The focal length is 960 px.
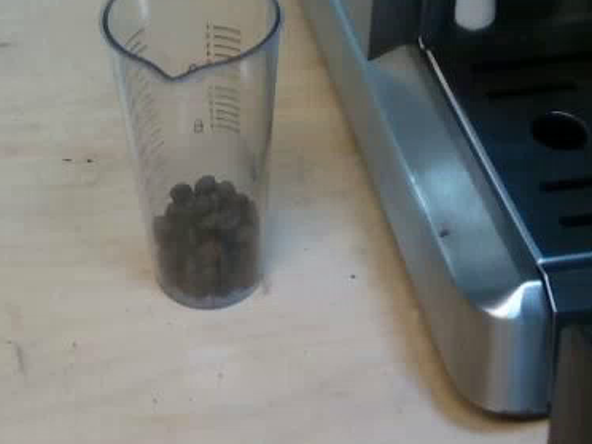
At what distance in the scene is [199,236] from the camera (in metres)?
0.313

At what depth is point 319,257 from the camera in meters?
0.359

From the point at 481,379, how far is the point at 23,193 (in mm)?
192

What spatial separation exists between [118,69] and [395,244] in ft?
0.454

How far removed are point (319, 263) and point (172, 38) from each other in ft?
0.346

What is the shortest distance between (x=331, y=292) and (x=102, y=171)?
0.109 metres

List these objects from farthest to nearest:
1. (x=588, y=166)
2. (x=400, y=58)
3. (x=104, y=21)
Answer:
1. (x=400, y=58)
2. (x=588, y=166)
3. (x=104, y=21)

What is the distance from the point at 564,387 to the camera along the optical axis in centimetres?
12.0

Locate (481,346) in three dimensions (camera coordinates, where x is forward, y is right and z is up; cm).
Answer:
(28.8, 5.4, -3.6)

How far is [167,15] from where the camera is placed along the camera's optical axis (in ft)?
0.961

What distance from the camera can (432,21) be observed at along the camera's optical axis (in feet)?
1.155

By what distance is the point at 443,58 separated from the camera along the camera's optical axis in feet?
1.149

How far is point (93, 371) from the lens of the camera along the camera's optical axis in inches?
12.69

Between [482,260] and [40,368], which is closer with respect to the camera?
[482,260]

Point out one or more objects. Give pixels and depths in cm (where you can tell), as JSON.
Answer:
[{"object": "clear measuring glass", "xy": [194, 144]}, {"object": "espresso machine", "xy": [403, 96], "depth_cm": 34.1}]

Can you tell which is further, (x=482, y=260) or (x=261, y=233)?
(x=261, y=233)

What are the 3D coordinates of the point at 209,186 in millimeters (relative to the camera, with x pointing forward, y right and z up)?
(294, -27, 11)

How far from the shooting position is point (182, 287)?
33.5 centimetres
